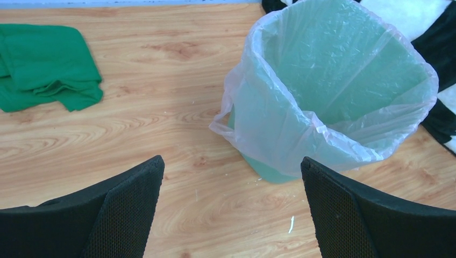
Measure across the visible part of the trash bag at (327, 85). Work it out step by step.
Real size: about 31.6 cm
Edges: (253, 166), (385, 23)
Size in the image = sqrt((385 - 253)^2 + (166 - 23)^2) = 195 px
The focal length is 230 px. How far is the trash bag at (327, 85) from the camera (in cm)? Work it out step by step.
Distance = focal length * real size / size in the image = 230 * 31.6 / 195 = 37.3 cm
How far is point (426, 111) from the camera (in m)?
0.273
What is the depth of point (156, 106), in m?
0.491
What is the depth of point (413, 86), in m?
0.313
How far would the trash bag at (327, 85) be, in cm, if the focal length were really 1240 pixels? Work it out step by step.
Distance = focal length * real size / size in the image = 1240 * 31.6 / 195 = 200.9 cm
